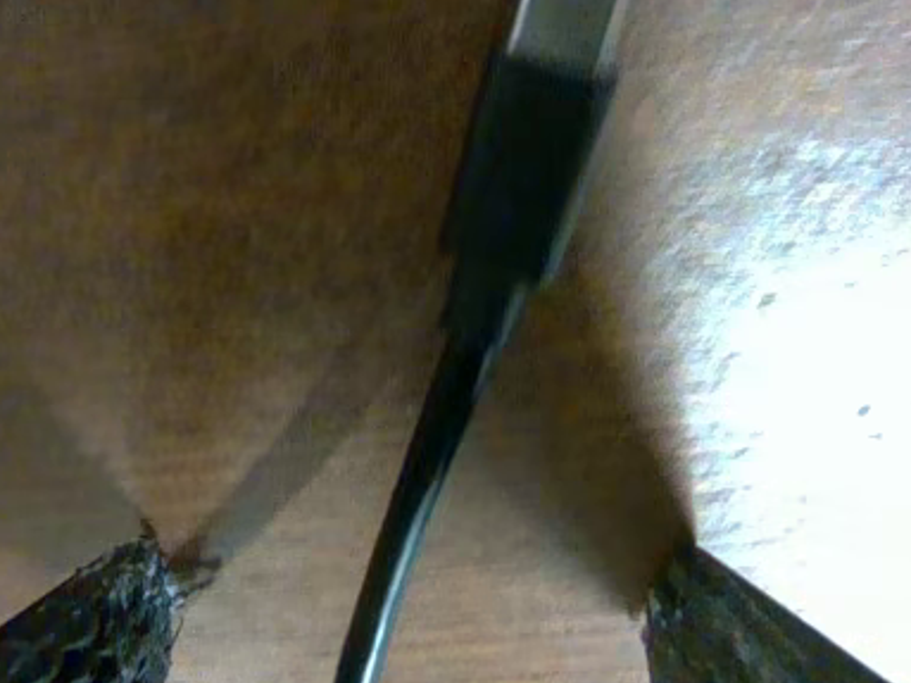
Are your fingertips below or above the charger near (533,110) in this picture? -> below
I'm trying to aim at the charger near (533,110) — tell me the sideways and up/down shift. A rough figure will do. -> right 10 mm, up 58 mm
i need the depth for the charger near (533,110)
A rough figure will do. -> 65 mm
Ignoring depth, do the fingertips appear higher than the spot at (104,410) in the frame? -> no
